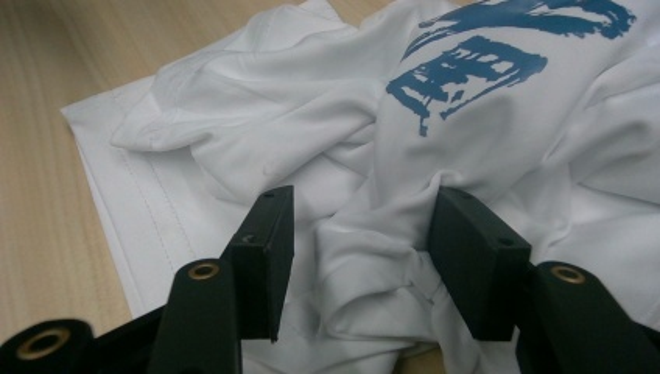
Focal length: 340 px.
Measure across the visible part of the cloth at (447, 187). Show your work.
Actual size ~ 18.4 cm
Endpoints: (92, 187), (652, 187)
Size in the image = 652 - 92 = 560 px
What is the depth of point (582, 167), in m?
0.088
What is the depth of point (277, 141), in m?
0.097
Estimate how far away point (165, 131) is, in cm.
11.1
